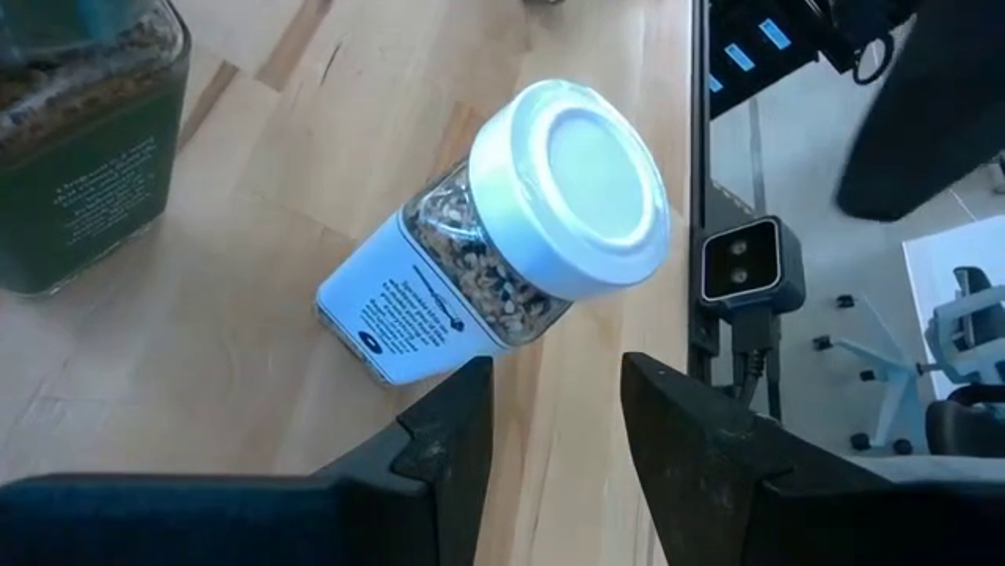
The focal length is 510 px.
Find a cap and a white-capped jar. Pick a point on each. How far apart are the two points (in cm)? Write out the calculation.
Cap: pixel (562, 173), depth ≈ 9.6 cm
White-capped jar: pixel (531, 233), depth ≈ 8.9 cm
Offset across the image ≈ 1.4 cm
Depth offset = 9.6 − 8.9 = 0.7 cm
Distance = √(offset across the image² + depth offset²) = √(1.4² + 0.7²) = 1.6 cm
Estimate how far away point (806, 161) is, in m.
2.514
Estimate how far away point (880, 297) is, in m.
2.534
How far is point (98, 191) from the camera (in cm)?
10.4
